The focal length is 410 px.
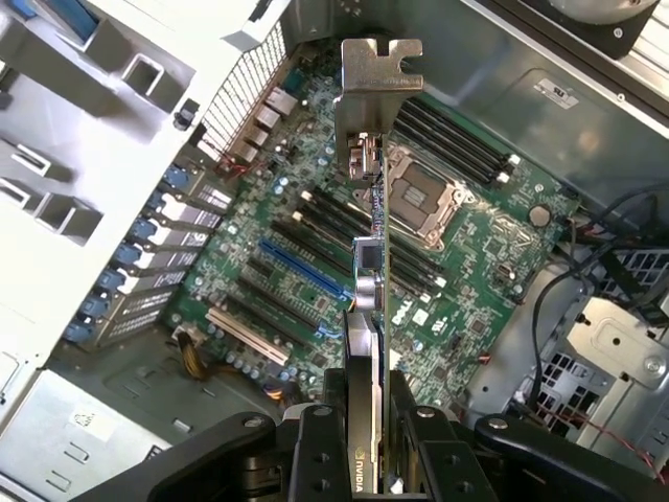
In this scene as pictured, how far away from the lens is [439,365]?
40.0 centimetres

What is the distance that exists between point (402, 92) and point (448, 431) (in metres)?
0.10

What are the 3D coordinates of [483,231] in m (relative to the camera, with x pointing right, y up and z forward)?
(0.143, 0.023, 0.398)

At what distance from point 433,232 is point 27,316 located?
408 millimetres

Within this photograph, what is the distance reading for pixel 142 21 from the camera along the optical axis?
40.8cm

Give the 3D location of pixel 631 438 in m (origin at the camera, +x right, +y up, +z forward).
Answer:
(0.230, -0.142, 0.316)

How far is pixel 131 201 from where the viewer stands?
0.799ft

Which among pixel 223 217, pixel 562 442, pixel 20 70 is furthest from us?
pixel 223 217

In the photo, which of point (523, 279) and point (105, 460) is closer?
point (105, 460)

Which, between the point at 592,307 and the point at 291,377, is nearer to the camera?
the point at 592,307

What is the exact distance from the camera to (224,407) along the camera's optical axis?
1.083 feet

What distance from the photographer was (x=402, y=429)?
0.12m

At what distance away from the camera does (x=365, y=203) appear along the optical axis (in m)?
0.39

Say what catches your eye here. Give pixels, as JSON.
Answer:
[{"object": "gpu", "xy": [369, 283]}]

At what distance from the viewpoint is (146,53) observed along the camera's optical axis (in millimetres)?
407

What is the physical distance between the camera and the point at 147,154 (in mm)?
243

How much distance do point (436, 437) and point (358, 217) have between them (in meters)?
0.30

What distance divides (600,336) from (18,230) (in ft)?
1.76
